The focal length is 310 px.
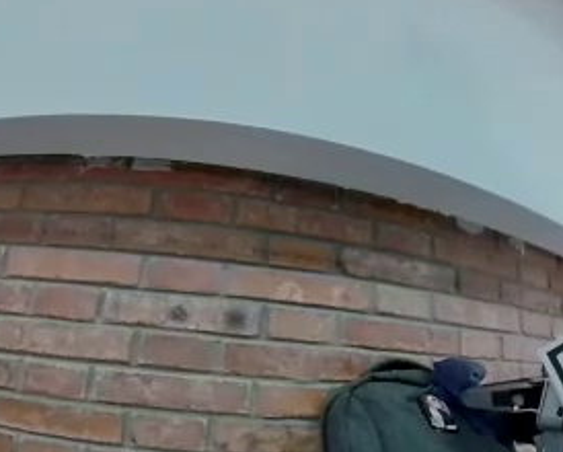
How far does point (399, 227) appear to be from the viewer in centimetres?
56.2

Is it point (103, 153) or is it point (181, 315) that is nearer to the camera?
point (181, 315)

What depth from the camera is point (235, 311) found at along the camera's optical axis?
1.443 ft

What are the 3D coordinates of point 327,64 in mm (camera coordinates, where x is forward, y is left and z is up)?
(458, -66, 237)

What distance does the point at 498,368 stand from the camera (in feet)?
1.607

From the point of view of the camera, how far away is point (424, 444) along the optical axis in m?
0.271

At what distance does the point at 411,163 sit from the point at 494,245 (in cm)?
33.7

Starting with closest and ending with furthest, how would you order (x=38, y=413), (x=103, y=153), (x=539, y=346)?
(x=38, y=413)
(x=103, y=153)
(x=539, y=346)

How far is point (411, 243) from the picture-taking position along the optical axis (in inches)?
21.80

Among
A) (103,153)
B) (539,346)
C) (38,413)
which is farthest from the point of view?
(539,346)

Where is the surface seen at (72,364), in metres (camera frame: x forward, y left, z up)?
(0.360, 0.305, -0.180)

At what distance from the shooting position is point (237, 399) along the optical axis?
1.258ft

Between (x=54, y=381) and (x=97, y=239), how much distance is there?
0.740 feet

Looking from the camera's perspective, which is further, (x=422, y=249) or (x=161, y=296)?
(x=422, y=249)

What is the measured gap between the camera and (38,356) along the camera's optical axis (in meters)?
0.355

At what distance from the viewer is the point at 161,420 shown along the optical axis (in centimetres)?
35.0

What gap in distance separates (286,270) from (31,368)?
0.422m

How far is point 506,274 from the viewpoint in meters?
0.583

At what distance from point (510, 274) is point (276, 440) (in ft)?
1.946

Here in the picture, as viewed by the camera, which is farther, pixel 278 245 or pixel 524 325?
pixel 524 325

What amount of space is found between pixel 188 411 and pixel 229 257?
0.785 ft

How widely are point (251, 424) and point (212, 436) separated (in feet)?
0.196

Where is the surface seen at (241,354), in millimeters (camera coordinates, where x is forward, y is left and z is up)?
(414, 58, -182)
